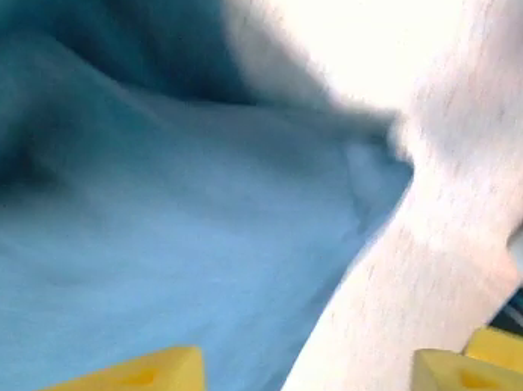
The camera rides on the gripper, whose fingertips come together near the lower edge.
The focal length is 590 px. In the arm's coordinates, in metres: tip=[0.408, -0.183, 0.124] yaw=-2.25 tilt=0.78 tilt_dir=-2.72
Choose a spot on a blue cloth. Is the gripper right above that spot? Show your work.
Blue cloth: pixel (91, 203)
Where the gripper would land: (39, 83)
Gap right in the image ≈ -0.001 m
Gap up in the image ≈ -0.037 m
Image right, in the arm's axes = (cos(yaw), sin(yaw)) = (cos(-2.25), sin(-2.25)) = (-0.628, -0.778)
Image up, in the arm's axes = (-sin(yaw), cos(yaw)) = (0.778, -0.628)
Move = gap right × image right + gap up × image up = -0.001 × (-0.628, -0.778) + (-0.037) × (0.778, -0.628) = (-0.028, 0.024) m
New position = tip + move = (0.408, -0.183) + (-0.028, 0.024) = (0.380, -0.159) m
Length of the move = √((-0.028)² + 0.024²) = 0.037 m
Lined up (within 0.02 m)? 0.037 ≥ 0.02, so no
